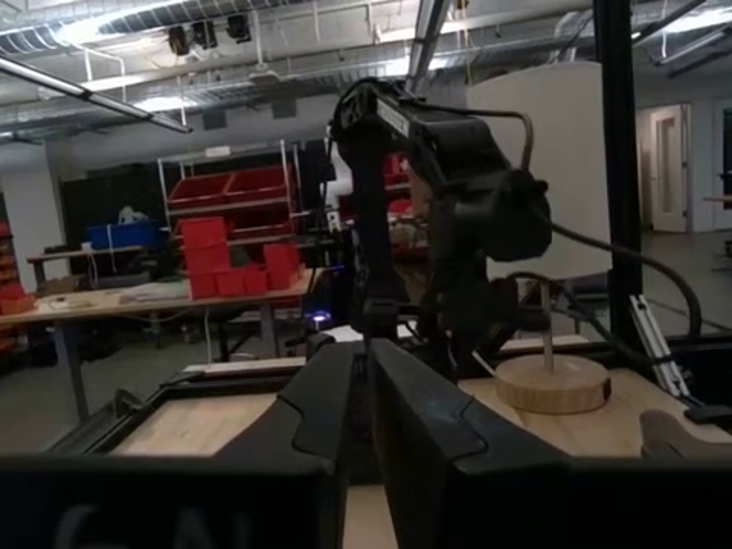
Prompt: Compute the depth of the surface at (494, 124) in camera coordinates. Report lengths in metres. Answer in JSON.
Response: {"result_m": 0.61}

Prompt: Who's closer to the camera, the surface at (168, 397) or the surface at (66, 192)? Answer in JSON.
Response: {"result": "surface at (168, 397)"}

Prompt: Tell me which of the surface at (618, 154) and the surface at (166, 130) sits nearer to the lens. Answer in JSON.
Response: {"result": "surface at (618, 154)"}

Prompt: The surface at (90, 145) closer than the surface at (95, 391)? Answer in JSON.
Response: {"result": false}

Prompt: How long would a straight line from the surface at (66, 192) to the surface at (168, 397) be in metres? Answer in JSON.
Response: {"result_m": 4.70}

